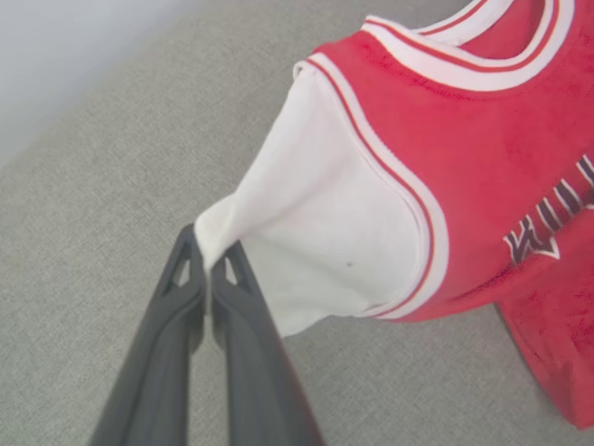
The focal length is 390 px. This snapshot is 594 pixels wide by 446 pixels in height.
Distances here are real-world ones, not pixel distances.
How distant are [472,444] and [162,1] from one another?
1.917 ft

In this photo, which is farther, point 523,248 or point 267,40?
point 267,40

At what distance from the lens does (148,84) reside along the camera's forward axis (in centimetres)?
32.8

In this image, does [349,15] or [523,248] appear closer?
[523,248]

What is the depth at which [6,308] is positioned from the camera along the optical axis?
10.02 inches

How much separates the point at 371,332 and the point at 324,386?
0.043 metres

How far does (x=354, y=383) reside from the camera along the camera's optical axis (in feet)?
0.790

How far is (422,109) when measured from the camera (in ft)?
0.695

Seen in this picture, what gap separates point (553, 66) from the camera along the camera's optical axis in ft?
0.815

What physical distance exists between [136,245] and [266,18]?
23.5 cm

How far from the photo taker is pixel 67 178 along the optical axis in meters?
0.294

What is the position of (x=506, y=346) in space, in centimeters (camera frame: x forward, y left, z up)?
(25.2, -12.2, -7.3)

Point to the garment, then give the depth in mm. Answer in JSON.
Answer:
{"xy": [477, 133], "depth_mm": 222}

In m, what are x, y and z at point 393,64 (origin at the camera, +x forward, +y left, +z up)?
(0.217, -0.051, 0.086)

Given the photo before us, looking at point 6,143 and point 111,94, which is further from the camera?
point 6,143

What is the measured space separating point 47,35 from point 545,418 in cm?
57.4

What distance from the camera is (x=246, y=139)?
0.964ft

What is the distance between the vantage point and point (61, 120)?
32.6 cm
